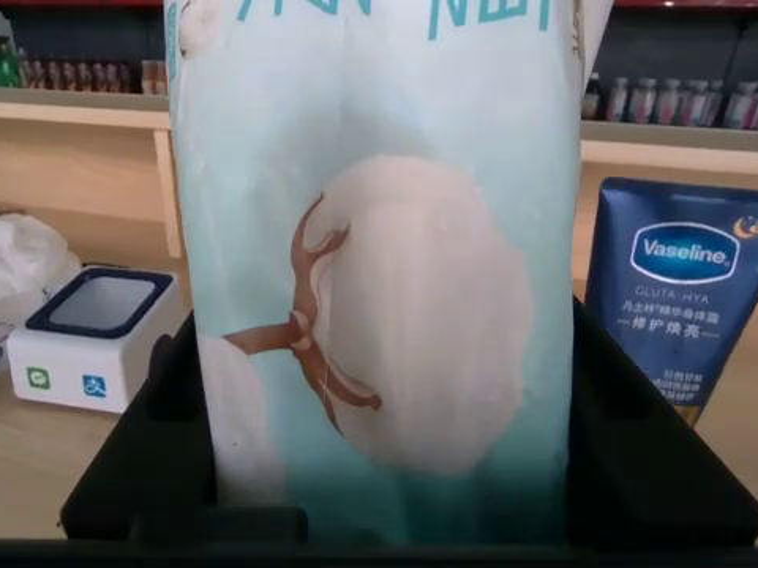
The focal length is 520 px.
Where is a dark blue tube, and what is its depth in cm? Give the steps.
Location: (687, 300)
Edge pixels: (596, 227), (752, 310)
Apparent size = √((752 − 596)² + (310 − 227)²) = 177 px
True size ≈ 9.0 cm
Depth = focal length × true size ÷ apparent size = 520 × 9.0 ÷ 177 = 26.4 cm
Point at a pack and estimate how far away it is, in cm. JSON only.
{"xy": [378, 284], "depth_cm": 7.7}
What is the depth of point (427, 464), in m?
0.08
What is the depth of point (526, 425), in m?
0.08
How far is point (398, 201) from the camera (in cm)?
7.7
